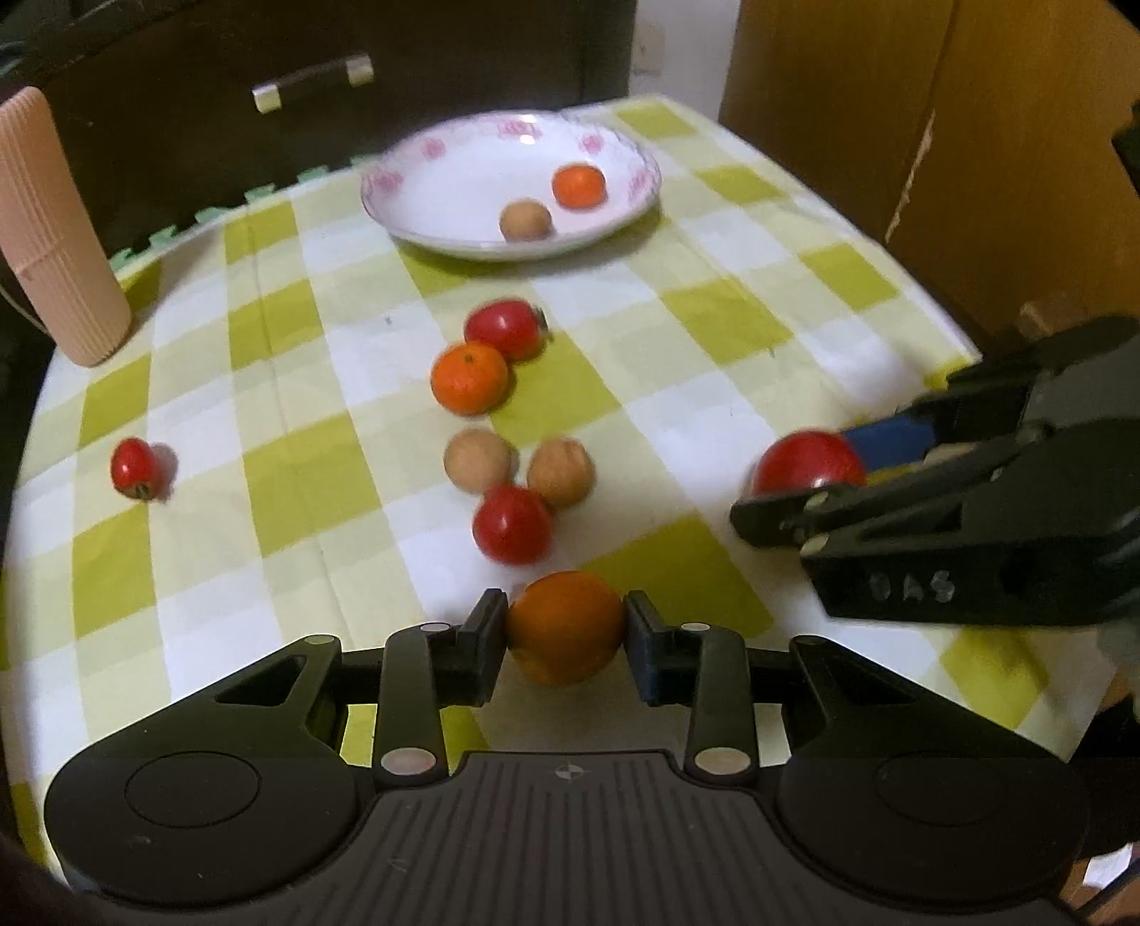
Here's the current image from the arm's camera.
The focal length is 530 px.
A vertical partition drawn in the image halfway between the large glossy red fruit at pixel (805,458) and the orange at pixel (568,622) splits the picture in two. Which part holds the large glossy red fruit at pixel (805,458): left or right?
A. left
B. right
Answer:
B. right
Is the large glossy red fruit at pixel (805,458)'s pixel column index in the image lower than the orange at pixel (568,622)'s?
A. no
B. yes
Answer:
A. no
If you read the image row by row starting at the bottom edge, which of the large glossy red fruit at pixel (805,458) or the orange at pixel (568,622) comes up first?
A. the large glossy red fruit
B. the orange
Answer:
B. the orange
